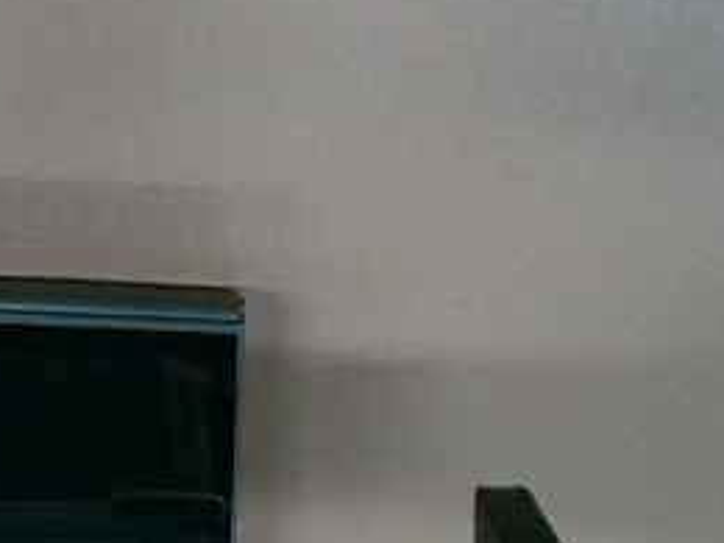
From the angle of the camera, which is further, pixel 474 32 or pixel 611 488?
pixel 611 488

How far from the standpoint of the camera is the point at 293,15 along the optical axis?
0.20m

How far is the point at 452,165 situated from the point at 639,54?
41mm

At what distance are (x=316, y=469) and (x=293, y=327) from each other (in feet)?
0.10

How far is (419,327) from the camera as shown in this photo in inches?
8.70

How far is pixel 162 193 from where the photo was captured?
209mm

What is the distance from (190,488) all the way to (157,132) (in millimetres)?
68

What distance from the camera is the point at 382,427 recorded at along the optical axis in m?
0.23

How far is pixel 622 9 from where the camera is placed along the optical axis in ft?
0.67

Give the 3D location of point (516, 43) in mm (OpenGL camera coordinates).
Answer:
(29, 43, -205)

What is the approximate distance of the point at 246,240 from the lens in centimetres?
21.3

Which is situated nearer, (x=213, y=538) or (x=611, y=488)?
(x=213, y=538)

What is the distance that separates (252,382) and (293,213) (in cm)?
3.6

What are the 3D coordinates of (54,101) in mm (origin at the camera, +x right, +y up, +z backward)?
(-59, 32, -201)

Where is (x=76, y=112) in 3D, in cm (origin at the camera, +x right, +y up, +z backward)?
(-5.5, 3.0, -20.2)

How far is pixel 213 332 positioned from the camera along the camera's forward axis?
201 millimetres

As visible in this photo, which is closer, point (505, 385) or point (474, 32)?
point (474, 32)

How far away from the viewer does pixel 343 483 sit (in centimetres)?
23.0

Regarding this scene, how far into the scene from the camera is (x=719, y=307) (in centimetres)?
22.5
